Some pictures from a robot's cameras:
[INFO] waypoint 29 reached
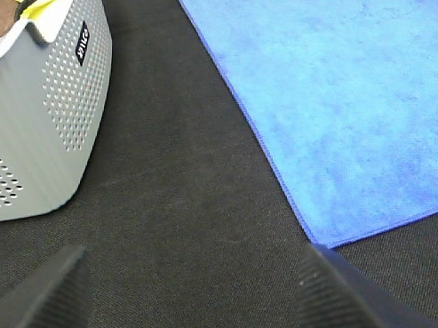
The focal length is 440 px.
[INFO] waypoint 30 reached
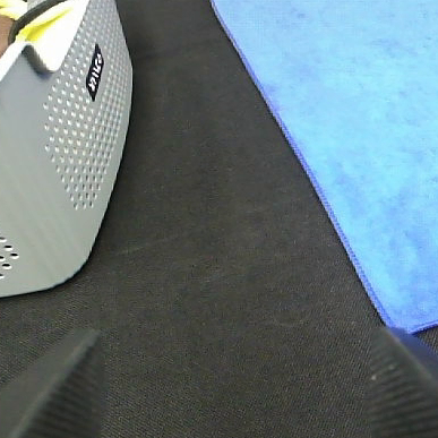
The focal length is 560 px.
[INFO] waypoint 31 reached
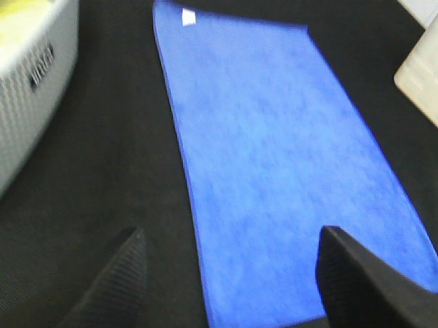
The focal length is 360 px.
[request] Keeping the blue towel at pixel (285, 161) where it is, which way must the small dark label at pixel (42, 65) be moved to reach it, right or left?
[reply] Right.
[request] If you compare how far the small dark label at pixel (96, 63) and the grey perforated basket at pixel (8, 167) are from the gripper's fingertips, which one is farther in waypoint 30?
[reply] The small dark label.
